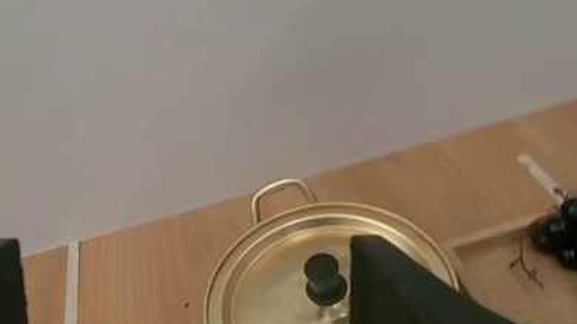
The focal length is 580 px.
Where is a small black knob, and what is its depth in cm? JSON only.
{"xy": [324, 275], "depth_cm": 36.4}
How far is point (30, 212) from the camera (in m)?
0.55
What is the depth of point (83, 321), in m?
0.50
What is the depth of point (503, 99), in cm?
58.6
